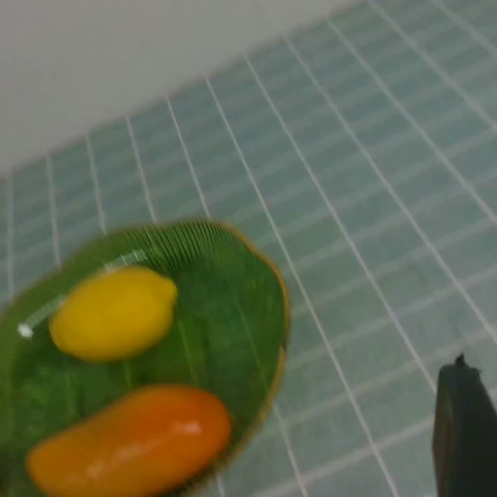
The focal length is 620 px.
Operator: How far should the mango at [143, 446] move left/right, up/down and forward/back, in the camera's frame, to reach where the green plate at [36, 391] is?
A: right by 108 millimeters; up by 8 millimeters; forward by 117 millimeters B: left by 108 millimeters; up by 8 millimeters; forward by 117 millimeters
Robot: B
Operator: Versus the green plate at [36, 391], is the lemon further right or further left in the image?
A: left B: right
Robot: B
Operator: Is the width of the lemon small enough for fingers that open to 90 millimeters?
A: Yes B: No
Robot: A
